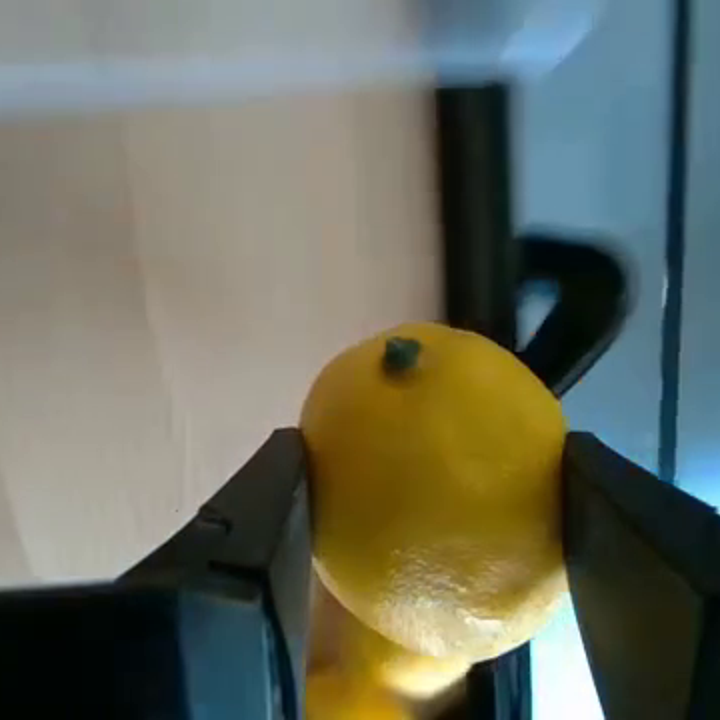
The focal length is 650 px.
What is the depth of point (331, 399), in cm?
10.0
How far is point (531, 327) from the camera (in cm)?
22.7
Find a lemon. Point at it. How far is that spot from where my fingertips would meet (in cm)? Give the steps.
Where the fingertips would meet: at (431, 467), depth: about 10.9 cm
Lemon: at (435, 421), depth: about 9.2 cm
Forward = object depth - fingertip depth = 9.2 - 10.9 = -1.7 cm
Right of the fingertips: about -0.1 cm
Down from the fingertips: about -0.9 cm
Total distance = sqrt(forward^2 + right^2 + down^2) = sqrt((-1.7)^2 + (-0.1)^2 + (-0.9)^2) = 1.9 cm
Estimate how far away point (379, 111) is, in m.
0.201
